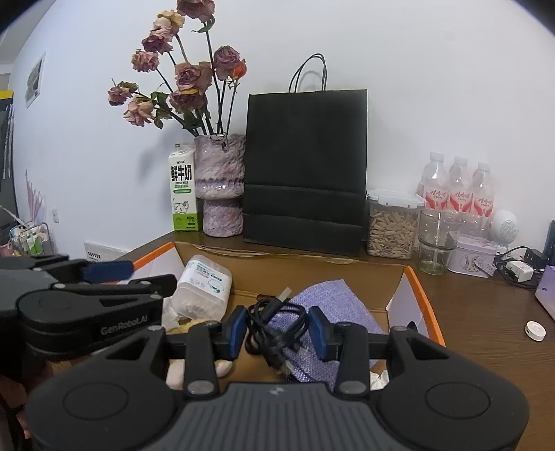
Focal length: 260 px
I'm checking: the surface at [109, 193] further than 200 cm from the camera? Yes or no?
no
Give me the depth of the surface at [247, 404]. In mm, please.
50 mm
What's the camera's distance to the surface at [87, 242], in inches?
41.8 in
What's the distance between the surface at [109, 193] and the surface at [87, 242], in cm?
38.4 cm
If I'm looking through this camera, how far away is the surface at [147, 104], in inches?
18.2 in
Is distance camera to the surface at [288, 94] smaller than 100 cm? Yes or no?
yes
